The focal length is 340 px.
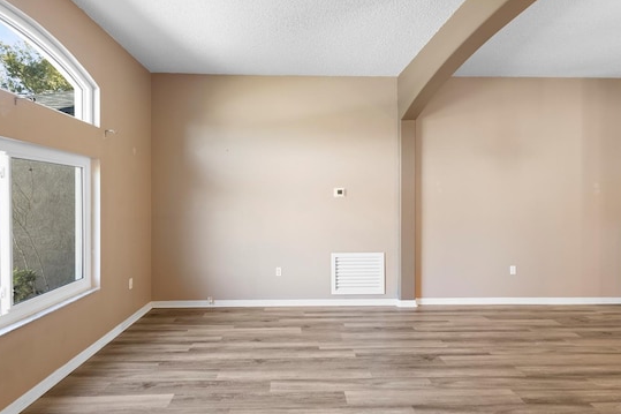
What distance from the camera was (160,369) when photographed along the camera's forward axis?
256 centimetres

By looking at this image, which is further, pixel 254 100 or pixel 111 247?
pixel 254 100

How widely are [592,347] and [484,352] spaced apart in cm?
103

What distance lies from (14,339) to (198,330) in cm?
163

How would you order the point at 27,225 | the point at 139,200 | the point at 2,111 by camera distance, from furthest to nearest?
the point at 139,200
the point at 27,225
the point at 2,111

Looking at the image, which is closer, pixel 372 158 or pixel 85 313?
pixel 85 313

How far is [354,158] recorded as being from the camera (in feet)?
14.1

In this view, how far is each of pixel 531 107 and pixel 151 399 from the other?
5.13 m

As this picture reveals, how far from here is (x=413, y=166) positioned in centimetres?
427

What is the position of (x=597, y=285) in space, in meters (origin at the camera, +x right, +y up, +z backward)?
(3.66, -1.01, -4.44)

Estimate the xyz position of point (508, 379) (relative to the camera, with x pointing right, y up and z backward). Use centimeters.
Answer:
(145, -127, -250)

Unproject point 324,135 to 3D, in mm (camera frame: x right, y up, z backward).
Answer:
(166, 889, -4268)

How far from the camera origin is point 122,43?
3.31 metres

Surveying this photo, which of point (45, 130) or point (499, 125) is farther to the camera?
point (499, 125)

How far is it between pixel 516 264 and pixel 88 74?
511 centimetres

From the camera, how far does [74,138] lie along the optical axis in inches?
103

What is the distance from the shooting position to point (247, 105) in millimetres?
4204

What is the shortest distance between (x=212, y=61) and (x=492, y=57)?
3.04 metres

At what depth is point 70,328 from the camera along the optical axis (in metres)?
2.51

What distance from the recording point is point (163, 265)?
4.10 metres

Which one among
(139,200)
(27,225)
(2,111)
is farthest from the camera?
(139,200)

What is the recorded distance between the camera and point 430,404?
2177mm

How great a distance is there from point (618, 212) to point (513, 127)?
1.74m
